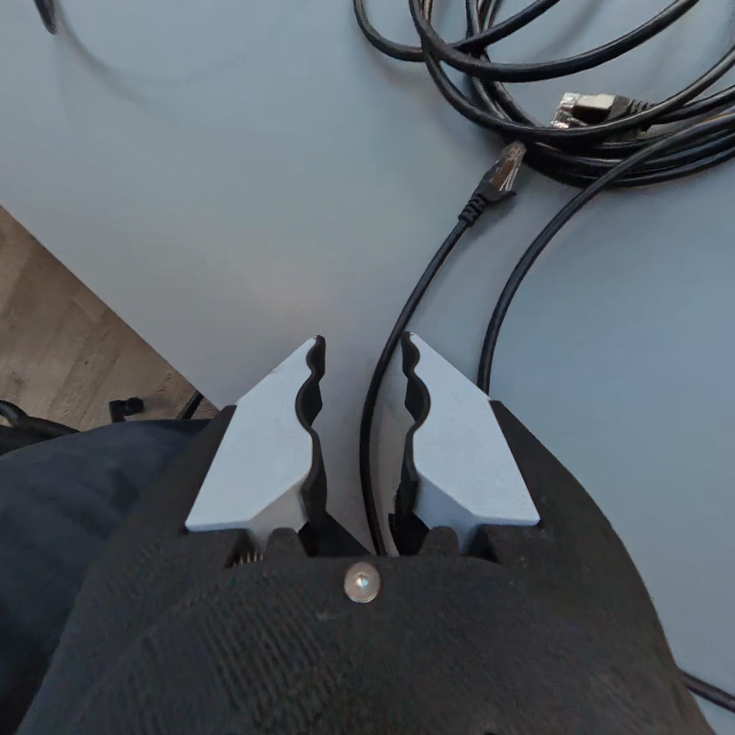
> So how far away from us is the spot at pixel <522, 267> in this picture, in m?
0.150
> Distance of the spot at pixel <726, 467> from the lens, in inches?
5.4
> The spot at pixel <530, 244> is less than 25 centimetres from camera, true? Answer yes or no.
Yes.
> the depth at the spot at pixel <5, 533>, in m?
0.172
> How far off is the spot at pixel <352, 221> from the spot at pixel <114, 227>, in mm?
184
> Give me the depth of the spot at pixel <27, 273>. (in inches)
52.5
